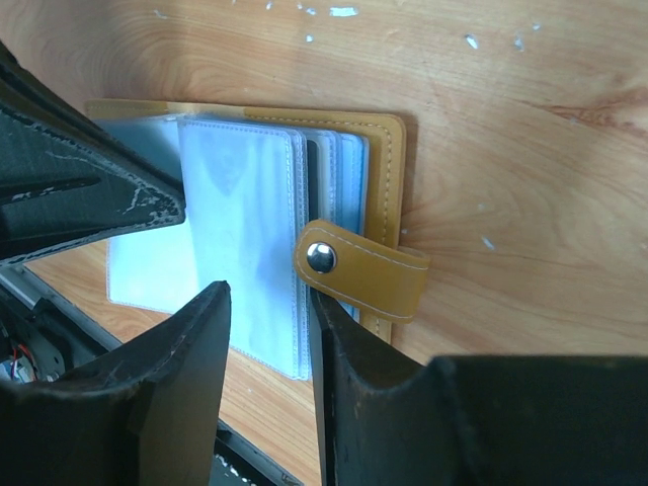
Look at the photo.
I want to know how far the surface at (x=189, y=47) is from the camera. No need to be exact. Roughly 16 centimetres.
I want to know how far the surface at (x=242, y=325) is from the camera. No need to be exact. Roughly 17 centimetres.
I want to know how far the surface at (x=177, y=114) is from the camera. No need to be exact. Roughly 17 centimetres.
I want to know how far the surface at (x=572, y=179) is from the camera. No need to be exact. Roughly 11 centimetres.
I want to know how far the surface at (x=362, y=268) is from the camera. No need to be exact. Roughly 13 centimetres.
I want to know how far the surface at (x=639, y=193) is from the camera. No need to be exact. Roughly 11 centimetres.
